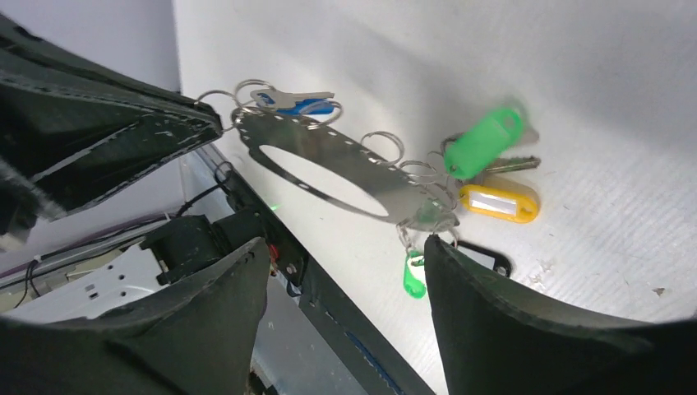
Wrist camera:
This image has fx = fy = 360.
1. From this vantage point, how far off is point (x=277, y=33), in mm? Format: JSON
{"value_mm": 342}
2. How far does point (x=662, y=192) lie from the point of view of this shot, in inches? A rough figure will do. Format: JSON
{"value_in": 7}
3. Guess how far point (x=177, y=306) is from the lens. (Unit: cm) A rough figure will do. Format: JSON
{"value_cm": 8}
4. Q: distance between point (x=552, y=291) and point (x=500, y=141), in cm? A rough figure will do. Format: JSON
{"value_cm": 10}
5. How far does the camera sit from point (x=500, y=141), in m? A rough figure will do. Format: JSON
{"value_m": 0.21}
